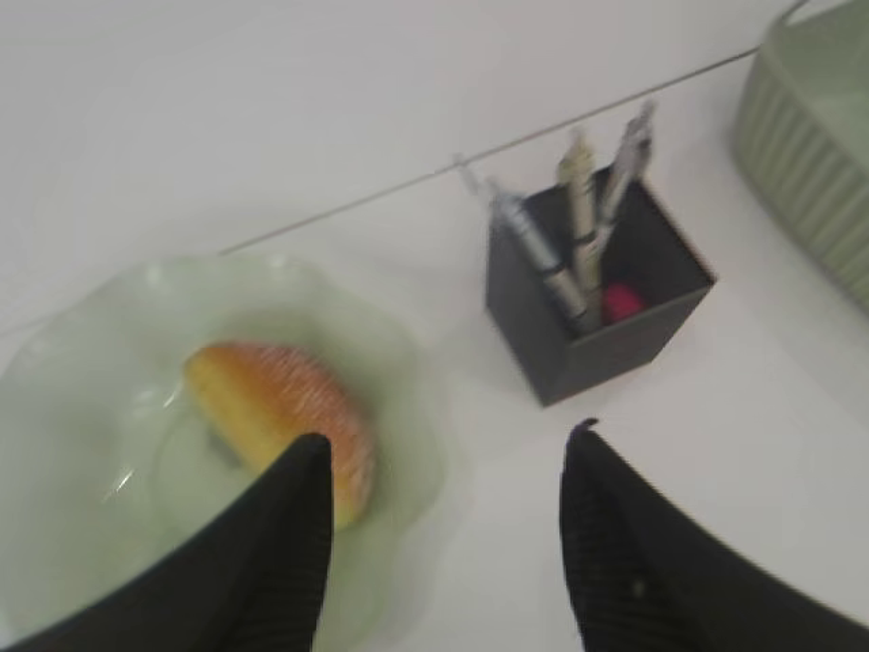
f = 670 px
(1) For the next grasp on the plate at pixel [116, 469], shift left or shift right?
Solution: left
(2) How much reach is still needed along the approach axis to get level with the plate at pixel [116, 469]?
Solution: ~19.7 cm
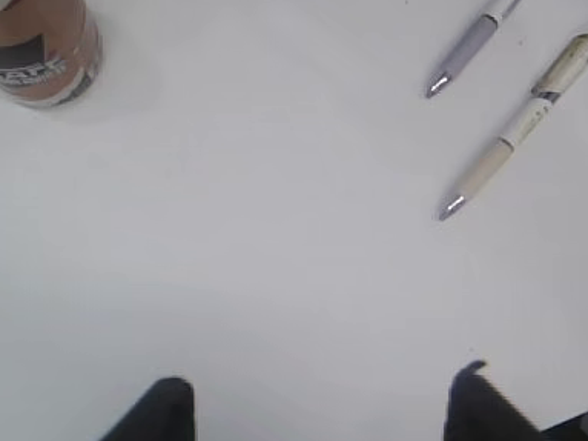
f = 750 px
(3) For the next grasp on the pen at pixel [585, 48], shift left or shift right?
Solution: right
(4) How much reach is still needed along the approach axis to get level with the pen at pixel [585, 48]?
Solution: ~32.7 cm
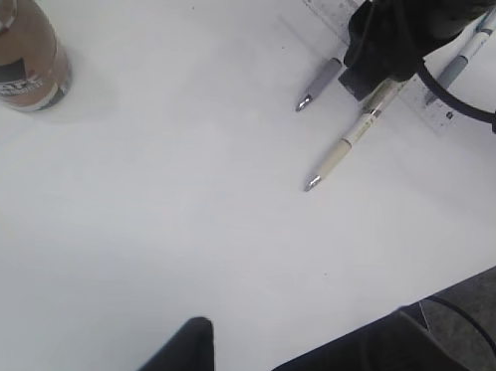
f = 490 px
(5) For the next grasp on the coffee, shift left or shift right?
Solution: left
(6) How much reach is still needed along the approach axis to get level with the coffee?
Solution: ~20.2 cm
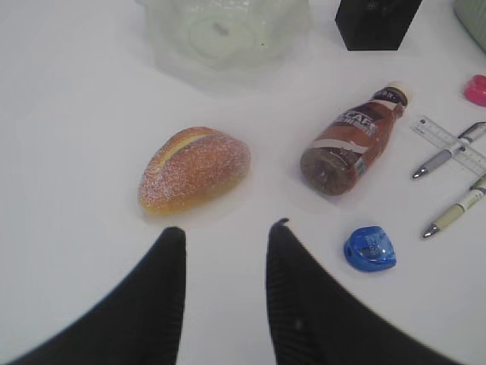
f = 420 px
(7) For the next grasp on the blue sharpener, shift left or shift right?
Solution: right
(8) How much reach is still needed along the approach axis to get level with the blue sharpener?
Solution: ~21.0 cm
